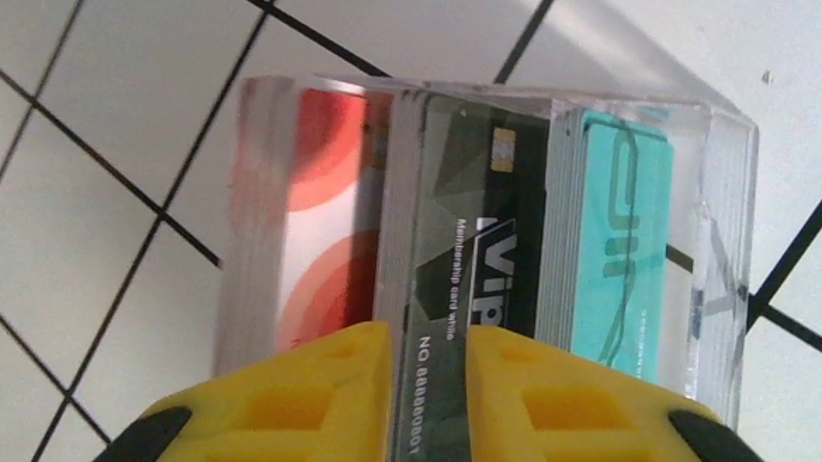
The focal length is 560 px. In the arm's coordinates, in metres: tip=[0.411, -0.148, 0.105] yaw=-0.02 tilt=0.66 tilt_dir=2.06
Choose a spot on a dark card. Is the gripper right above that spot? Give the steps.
Dark card: pixel (471, 275)
Where the gripper would land: (495, 306)
Gap right in the picture ≈ -0.004 m
Gap up in the picture ≈ 0.008 m
Picture right, in the arm's axes = (cos(yaw), sin(yaw)) = (cos(-0.02), sin(-0.02)) = (1.000, -0.020)
Picture up, in the arm's axes = (-sin(yaw), cos(yaw)) = (0.020, 1.000)
Move = gap right · picture right + gap up · picture up = -0.004 · (1.000, -0.020) + 0.008 · (0.020, 1.000) = (-0.004, 0.008) m
Target = tip + move = (0.411, -0.148) + (-0.004, 0.008) = (0.407, -0.140) m
Length of the move = √((-0.004)² + 0.008²) = 0.009 m
Lined up (within 0.02 m)? 0.009 < 0.02, so yes
